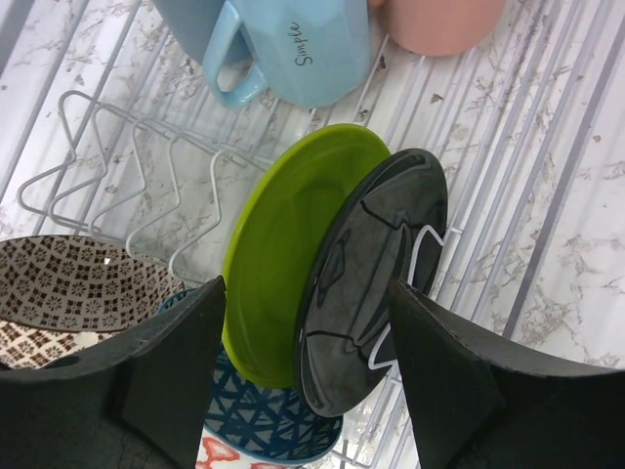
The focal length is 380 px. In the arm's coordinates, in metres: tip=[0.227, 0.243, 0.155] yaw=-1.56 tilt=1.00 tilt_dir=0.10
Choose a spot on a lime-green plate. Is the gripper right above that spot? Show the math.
Lime-green plate: at (289, 212)
Spot straight below the gripper: (309, 288)
Error right in the image: about -0.014 m
Error up in the image: about 0.037 m
Image right, in the arm's axes = (cos(yaw), sin(yaw)) = (cos(-1.56), sin(-1.56)) = (0.011, -1.000)
Image up, in the arm's axes = (-sin(yaw), cos(yaw)) = (1.000, 0.011)
Move = error right * image right + error up * image up = -0.014 * (0.011, -1.000) + 0.037 * (1.000, 0.011) = (0.037, 0.014) m
Goal = tip + move = (0.227, 0.243) + (0.037, 0.014) = (0.264, 0.257) m
Distance to move = sqrt(0.037^2 + 0.014^2) = 0.040 m
Lined up (within 0.02 m)? 0.040 >= 0.02, so no
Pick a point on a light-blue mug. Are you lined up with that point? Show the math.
Light-blue mug: at (309, 46)
Spot straight below the gripper: (309, 288)
Error right in the image: about -0.005 m
Error up in the image: about 0.134 m
Image right, in the arm's axes = (cos(yaw), sin(yaw)) = (cos(-1.56), sin(-1.56)) = (0.011, -1.000)
Image up, in the arm's axes = (-sin(yaw), cos(yaw)) = (1.000, 0.011)
Move = error right * image right + error up * image up = -0.005 * (0.011, -1.000) + 0.134 * (1.000, 0.011) = (0.134, 0.006) m
Goal = tip + move = (0.227, 0.243) + (0.134, 0.006) = (0.361, 0.249) m
Distance to move = sqrt(0.134^2 + 0.006^2) = 0.134 m
Lined up (within 0.02 m)? 0.134 >= 0.02, so no
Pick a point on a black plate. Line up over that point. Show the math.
Black plate: at (365, 249)
Spot straight below the gripper: (309, 288)
Error right in the image: about 0.023 m
Error up in the image: about 0.018 m
Image right, in the arm's axes = (cos(yaw), sin(yaw)) = (cos(-1.56), sin(-1.56)) = (0.011, -1.000)
Image up, in the arm's axes = (-sin(yaw), cos(yaw)) = (1.000, 0.011)
Move = error right * image right + error up * image up = 0.023 * (0.011, -1.000) + 0.018 * (1.000, 0.011) = (0.018, -0.023) m
Goal = tip + move = (0.227, 0.243) + (0.018, -0.023) = (0.245, 0.220) m
Distance to move = sqrt(0.018^2 + (-0.023)^2) = 0.029 m
Lined up already (within 0.02 m)? 0.029 >= 0.02, so no
